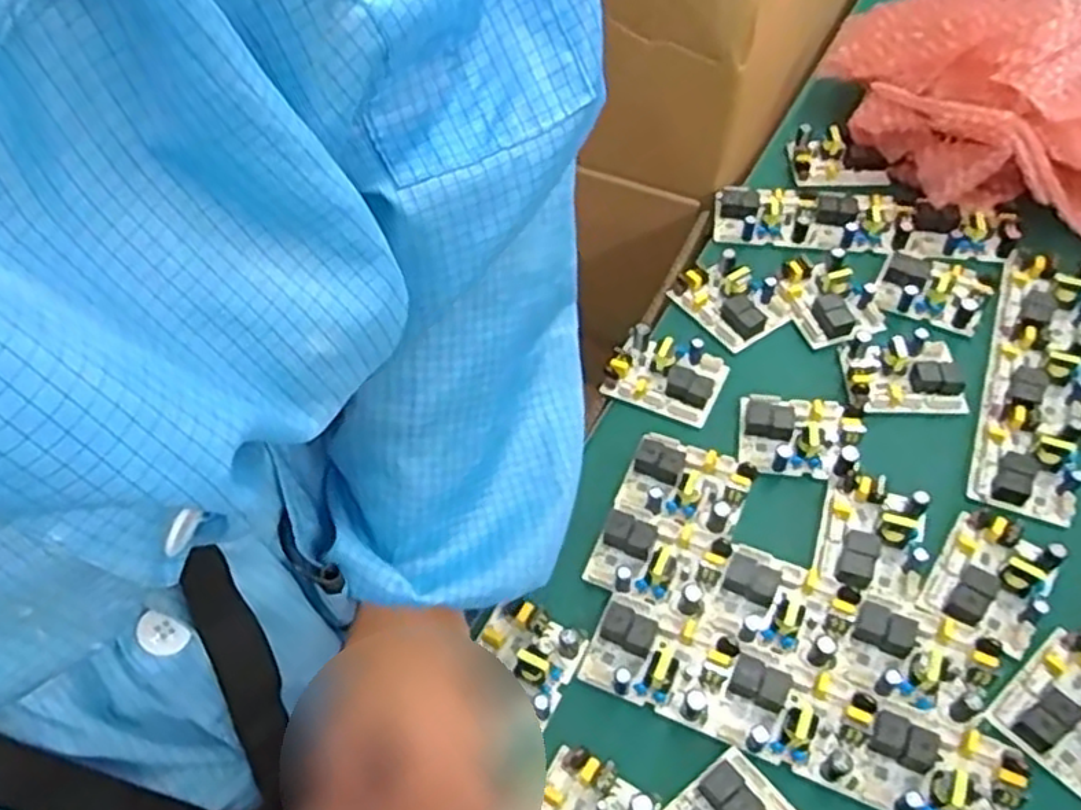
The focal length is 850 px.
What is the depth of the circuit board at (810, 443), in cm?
58.8
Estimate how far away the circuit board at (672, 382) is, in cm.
62.7
